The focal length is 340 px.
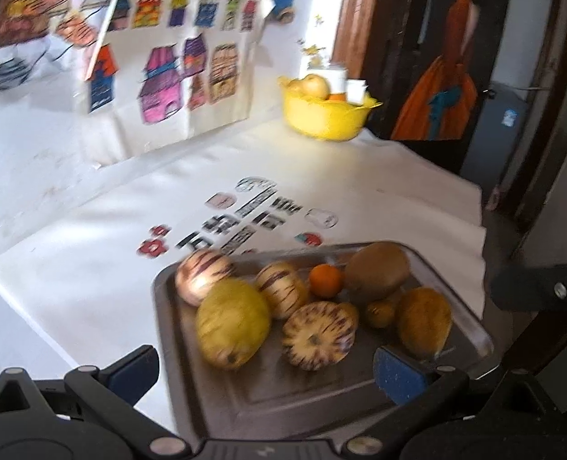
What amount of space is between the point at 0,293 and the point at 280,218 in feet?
1.123

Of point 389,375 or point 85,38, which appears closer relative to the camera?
point 389,375

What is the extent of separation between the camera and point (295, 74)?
2.434 ft

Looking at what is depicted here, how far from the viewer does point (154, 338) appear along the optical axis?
25.1 centimetres

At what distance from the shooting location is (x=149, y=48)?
1.207 feet

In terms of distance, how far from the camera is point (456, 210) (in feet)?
1.815

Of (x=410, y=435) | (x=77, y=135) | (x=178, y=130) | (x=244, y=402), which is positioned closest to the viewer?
(x=410, y=435)

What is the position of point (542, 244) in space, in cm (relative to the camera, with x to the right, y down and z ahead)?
(125.0, 2.6, 127.0)

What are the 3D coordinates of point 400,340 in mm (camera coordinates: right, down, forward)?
(110, 100, 288)

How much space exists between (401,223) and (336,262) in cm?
15.9

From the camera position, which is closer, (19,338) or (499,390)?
(499,390)

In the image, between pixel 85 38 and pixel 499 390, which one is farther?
pixel 85 38

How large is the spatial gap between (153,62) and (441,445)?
0.475 metres

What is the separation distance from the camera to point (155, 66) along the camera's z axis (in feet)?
1.292

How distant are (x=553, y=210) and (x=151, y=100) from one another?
1.737 metres

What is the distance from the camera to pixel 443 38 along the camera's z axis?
0.929 m

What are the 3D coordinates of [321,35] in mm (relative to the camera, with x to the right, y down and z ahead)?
(92, -457, 691)

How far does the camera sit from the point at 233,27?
491mm

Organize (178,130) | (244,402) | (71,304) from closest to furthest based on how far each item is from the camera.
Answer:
(244,402), (71,304), (178,130)

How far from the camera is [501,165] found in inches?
70.16

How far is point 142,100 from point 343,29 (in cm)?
51.8

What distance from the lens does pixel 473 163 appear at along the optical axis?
1798 mm

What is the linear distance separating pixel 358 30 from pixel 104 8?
0.571 m
